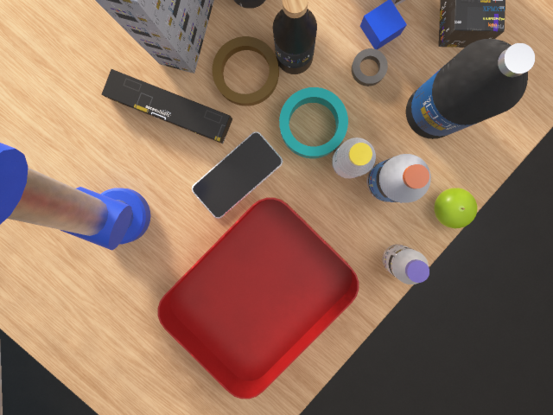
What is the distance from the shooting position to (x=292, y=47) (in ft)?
2.22

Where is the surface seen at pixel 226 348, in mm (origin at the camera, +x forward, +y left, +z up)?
(828, 82, -232)

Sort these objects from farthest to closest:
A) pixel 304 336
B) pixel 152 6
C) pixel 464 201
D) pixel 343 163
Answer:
pixel 304 336, pixel 464 201, pixel 343 163, pixel 152 6

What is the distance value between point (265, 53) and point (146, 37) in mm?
203

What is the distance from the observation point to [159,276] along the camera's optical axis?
0.83m

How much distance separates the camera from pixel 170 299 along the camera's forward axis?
2.723 feet

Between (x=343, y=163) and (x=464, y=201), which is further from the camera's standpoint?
(x=464, y=201)

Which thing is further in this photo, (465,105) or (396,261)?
(396,261)

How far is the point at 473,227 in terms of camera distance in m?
1.42

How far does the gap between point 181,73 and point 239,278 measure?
1.142ft

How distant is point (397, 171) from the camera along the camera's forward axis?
0.65 m

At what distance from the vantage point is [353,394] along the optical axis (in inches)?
56.73

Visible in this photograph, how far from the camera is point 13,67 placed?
834 millimetres

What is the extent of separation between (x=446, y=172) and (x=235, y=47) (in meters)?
0.39

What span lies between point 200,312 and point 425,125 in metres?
0.46

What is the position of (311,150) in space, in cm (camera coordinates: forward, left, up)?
(77.3, -5.4, 8.7)

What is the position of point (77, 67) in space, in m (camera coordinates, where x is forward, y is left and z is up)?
(0.831, 0.328, 0.231)

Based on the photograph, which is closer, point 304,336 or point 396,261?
point 396,261

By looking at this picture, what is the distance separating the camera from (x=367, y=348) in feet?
4.71

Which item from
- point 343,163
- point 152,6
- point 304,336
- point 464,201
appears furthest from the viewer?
point 304,336

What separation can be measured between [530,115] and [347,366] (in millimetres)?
895

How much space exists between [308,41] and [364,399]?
1106 millimetres

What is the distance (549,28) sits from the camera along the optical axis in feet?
2.64
